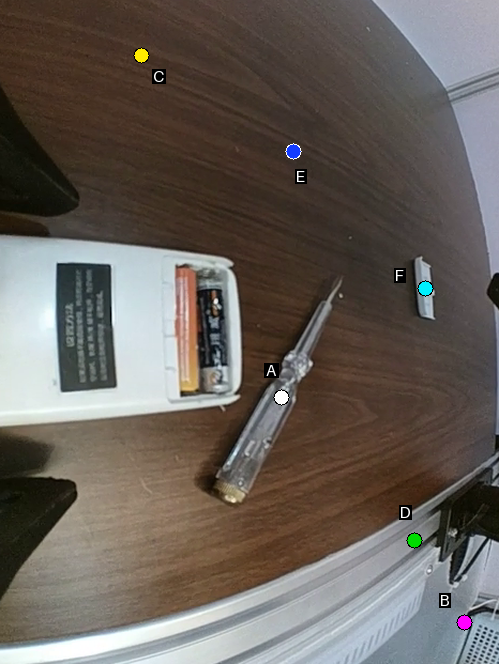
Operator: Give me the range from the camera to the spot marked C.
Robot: approx. 131 millimetres
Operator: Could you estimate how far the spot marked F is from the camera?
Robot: approx. 283 millimetres
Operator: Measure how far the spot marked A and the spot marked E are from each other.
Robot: approx. 139 millimetres
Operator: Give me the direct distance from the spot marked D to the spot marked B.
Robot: approx. 412 millimetres
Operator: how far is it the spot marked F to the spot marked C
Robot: approx. 268 millimetres
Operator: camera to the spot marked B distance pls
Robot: approx. 401 millimetres
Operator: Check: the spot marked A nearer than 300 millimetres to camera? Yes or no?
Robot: yes
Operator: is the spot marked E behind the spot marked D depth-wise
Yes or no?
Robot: no
